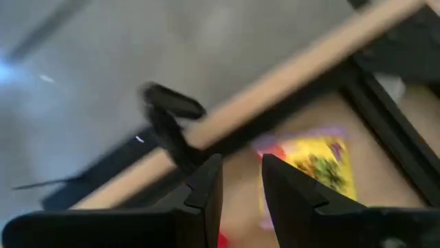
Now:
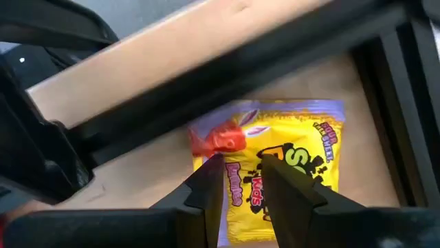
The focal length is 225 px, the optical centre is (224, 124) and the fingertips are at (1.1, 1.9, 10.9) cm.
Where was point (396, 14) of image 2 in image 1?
[351, 73]
